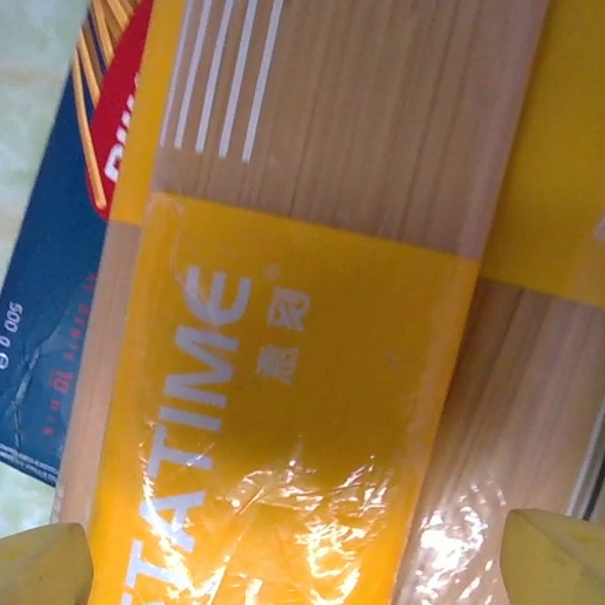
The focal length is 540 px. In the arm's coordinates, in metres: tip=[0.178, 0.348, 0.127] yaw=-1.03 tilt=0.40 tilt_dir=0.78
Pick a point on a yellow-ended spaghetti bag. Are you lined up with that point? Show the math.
Yellow-ended spaghetti bag: at (281, 414)
Where the gripper would land: (308, 476)
Gap right in the picture ≈ -0.005 m
Gap up in the picture ≈ 0.016 m
Picture right, in the arm's axes = (cos(yaw), sin(yaw)) = (cos(-1.03), sin(-1.03)) = (0.515, -0.857)
Picture up, in the arm's axes = (-sin(yaw), cos(yaw)) = (0.857, 0.515)
Move = gap right × picture right + gap up × picture up = -0.005 × (0.515, -0.857) + 0.016 × (0.857, 0.515) = (0.011, 0.013) m
Goal = tip + move = (0.178, 0.348) + (0.011, 0.013) = (0.189, 0.361) m
Distance to move = √(0.011² + 0.013²) = 0.017 m
Lined up (within 0.02 m)? 0.017 < 0.02, so yes
